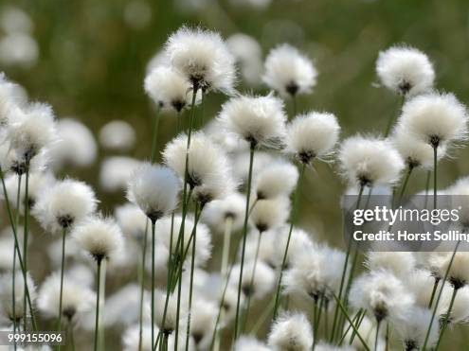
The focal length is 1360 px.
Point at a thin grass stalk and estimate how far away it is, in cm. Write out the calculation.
Pixel: (244, 237)
Edge pixels: (235, 338), (252, 143)
Apparent size = √((252 − 235)² + (338 − 143)²) = 196 px
Physical size ≈ 9.4 cm
Depth = focal length × physical size ÷ apparent size = 1360 × 9.4 ÷ 196 = 65.2 cm
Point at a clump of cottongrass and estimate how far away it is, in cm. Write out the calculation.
Pixel: (202, 60)
Edge pixels: (172, 33), (234, 90)
Apparent size = √((234 − 172)² + (90 − 33)²) = 84 px
Physical size ≈ 3.9 cm
Depth = focal length × physical size ÷ apparent size = 1360 × 3.9 ÷ 84 = 63.1 cm
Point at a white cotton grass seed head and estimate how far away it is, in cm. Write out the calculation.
Pixel: (436, 118)
Edge pixels: (401, 112), (468, 125)
Apparent size = √((468 − 401)² + (125 − 112)²) = 68 px
Physical size ≈ 3.3 cm
Depth = focal length × physical size ÷ apparent size = 1360 × 3.3 ÷ 68 = 66.0 cm
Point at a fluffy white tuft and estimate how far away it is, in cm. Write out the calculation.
Pixel: (289, 72)
Edge pixels: (268, 55), (312, 89)
Apparent size = √((312 − 268)² + (89 − 55)²) = 56 px
Physical size ≈ 3.1 cm
Depth = focal length × physical size ÷ apparent size = 1360 × 3.1 ÷ 56 = 75.3 cm
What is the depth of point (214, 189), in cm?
63.3
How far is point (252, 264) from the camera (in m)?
0.781
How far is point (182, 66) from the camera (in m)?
0.631
